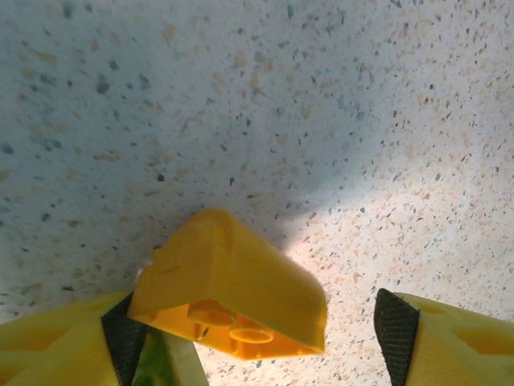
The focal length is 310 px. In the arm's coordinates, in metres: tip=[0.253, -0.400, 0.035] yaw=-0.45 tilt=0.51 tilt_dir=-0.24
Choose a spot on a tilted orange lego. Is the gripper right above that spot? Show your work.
Tilted orange lego: at (229, 290)
Spot straight below the gripper: (261, 307)
Gap right in the picture ≈ -0.015 m
Gap up in the picture ≈ 0.020 m
Picture right, in the arm's axes = (cos(yaw), sin(yaw)) = (cos(-0.45), sin(-0.45)) = (0.900, -0.435)
Picture up, in the arm's axes = (-sin(yaw), cos(yaw)) = (0.435, 0.900)
Move = gap right · picture right + gap up · picture up = -0.015 · (0.900, -0.435) + 0.020 · (0.435, 0.900) = (-0.005, 0.025) m
Target = tip + move = (0.253, -0.400) + (-0.005, 0.025) = (0.248, -0.375) m
Distance to move = √((-0.005)² + 0.025²) = 0.025 m
Lined up (within 0.02 m)? 0.025 ≥ 0.02, so no
